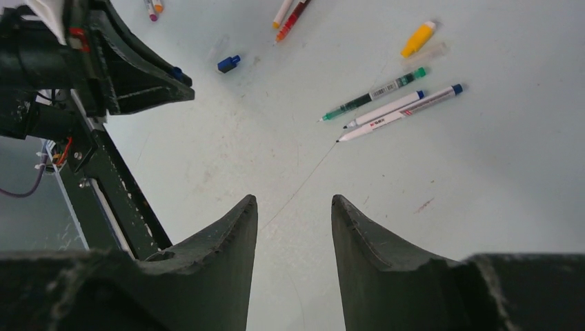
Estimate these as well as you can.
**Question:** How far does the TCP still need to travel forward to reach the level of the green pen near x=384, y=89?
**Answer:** 179 millimetres along the approach axis.

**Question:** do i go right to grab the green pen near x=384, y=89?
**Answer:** yes

